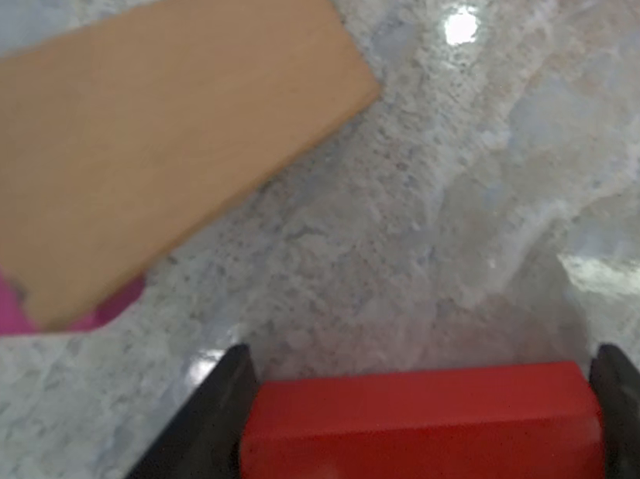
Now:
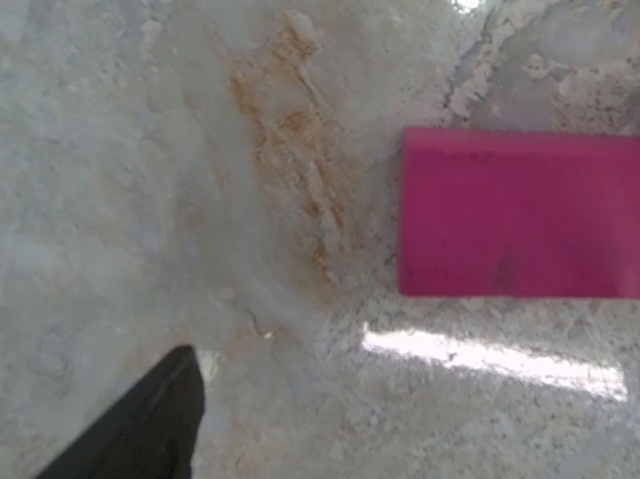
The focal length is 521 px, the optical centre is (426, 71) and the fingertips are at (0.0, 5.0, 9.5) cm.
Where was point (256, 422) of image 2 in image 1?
out of view
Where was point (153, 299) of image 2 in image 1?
out of view
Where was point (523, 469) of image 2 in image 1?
out of view
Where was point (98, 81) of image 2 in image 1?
out of view
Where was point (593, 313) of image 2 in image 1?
[73, 354]
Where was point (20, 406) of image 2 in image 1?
out of view
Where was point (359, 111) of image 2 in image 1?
out of view
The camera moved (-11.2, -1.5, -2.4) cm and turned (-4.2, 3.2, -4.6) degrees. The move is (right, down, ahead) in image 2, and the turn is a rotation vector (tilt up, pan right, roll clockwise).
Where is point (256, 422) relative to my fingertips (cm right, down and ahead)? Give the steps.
Match in image 1: out of view, so can't triangulate
Depth ≈ 11.5 cm
Right of the camera ≈ -3.8 cm
Down from the camera ≈ 7.3 cm
From the fingertips = (right, down, depth) − fingertips = (-3.8, 7.3, 11.5) − (0.0, 5.0, 9.5) = (-3.8, 2.3, 2.0) cm
Would closing now pinch that exact spot? no
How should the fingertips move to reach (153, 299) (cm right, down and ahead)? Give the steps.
Match in image 1: out of view, so can't triangulate
Depth ≈ 10.9 cm
Right of the camera ≈ -5.7 cm
Down from the camera ≈ 4.5 cm
From the fingertips = (right, down, depth) − fingertips = (-5.7, 4.5, 10.9) − (0.0, 5.0, 9.5) = (-5.7, -0.5, 1.4) cm
Would closing now pinch that exact spot? no
